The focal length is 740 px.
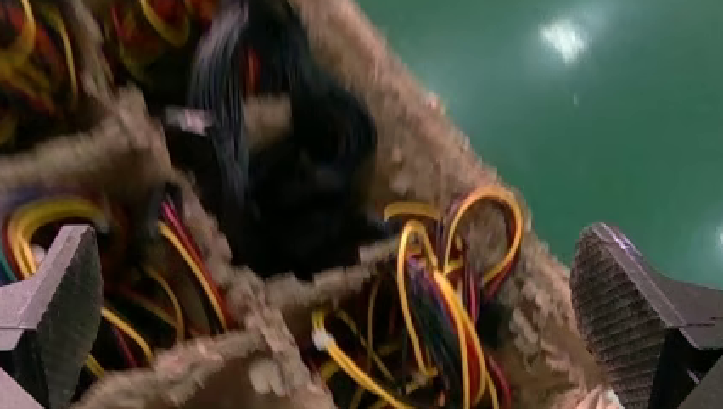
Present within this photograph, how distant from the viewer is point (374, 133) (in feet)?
1.032

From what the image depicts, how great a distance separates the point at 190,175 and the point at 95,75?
0.196 feet

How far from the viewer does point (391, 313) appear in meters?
0.303

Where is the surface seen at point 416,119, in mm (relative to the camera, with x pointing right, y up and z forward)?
(21, 35, 306)

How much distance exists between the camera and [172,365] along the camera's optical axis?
0.242m

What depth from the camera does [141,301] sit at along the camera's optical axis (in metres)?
0.294

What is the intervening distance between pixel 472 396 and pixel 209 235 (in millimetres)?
115

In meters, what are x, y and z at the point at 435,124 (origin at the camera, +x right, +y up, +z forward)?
(0.029, 0.032, 0.304)

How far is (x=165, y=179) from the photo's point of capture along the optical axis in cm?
27.0

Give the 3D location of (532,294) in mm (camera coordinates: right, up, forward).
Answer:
(65, -35, 293)

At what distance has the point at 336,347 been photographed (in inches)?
10.87

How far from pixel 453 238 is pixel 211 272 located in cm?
9.7

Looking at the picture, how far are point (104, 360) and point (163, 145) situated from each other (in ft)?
0.271

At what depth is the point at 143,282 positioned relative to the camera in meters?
0.292

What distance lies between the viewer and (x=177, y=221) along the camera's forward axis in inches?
10.36

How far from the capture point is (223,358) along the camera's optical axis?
25.5 centimetres
